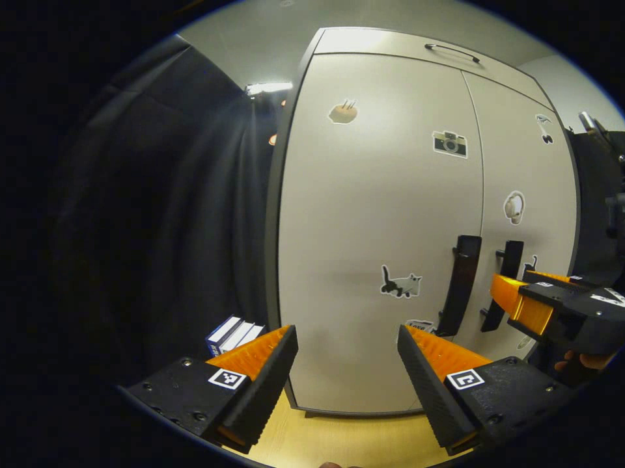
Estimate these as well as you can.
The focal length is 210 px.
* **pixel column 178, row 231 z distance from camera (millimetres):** 623
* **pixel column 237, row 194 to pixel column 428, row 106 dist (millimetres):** 748
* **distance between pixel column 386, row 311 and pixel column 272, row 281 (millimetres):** 146
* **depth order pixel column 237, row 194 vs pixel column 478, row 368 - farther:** pixel column 237, row 194
